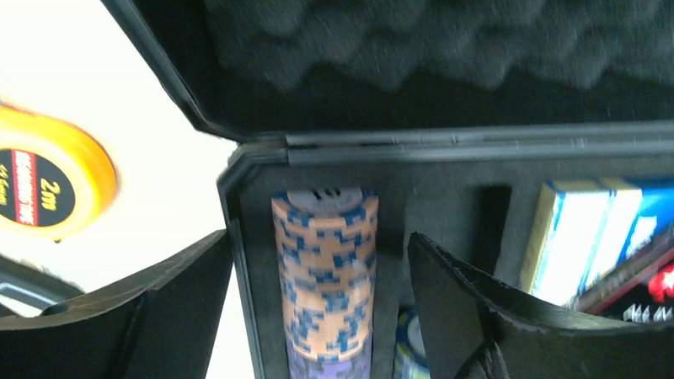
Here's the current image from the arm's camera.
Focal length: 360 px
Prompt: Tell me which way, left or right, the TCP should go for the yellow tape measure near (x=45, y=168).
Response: left

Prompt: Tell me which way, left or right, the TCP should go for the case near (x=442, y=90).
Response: right

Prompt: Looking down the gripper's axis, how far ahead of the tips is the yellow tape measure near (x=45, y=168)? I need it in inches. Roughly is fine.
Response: around 1 inch

